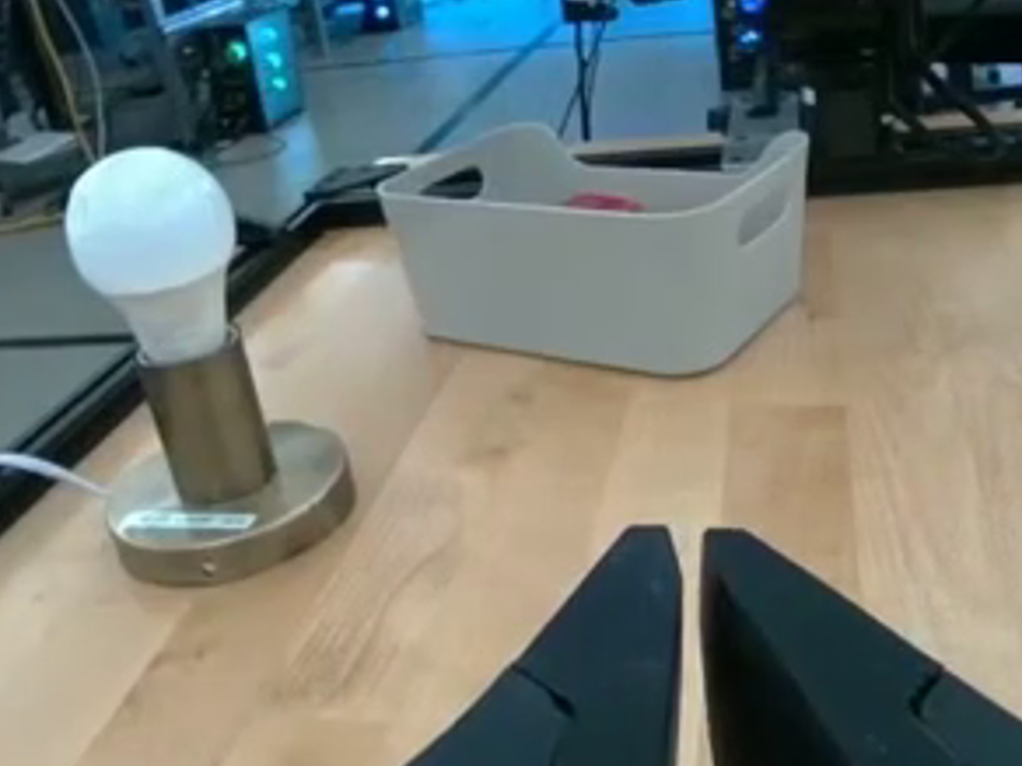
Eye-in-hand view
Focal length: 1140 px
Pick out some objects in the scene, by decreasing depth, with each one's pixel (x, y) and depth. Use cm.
- computer tower: [250, 61]; 421.9 cm
- white plastic bin: [509, 239]; 54.4 cm

